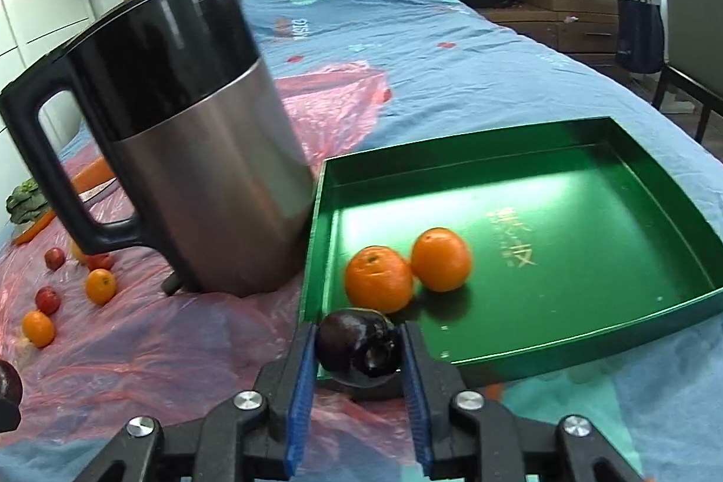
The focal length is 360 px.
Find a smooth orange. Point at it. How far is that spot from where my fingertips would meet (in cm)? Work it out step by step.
Where the fingertips would meet: at (359, 338), depth: about 12.9 cm
Smooth orange: at (379, 279), depth: about 21.4 cm
Ahead = object depth - fingertip depth = 21.4 - 12.9 = 8.5 cm
Right of the fingertips: about 1.2 cm
Down from the fingertips: about -1.2 cm
Total distance = sqrt(ahead^2 + right^2 + down^2) = sqrt(8.5^2 + 1.2^2 + (-1.2)^2) = 8.7 cm
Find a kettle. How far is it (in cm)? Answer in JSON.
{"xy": [173, 88], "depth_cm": 17.6}
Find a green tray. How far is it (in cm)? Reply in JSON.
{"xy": [595, 258], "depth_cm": 22.0}
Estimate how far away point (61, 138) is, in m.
1.190
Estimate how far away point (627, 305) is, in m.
0.187
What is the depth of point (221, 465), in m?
0.058
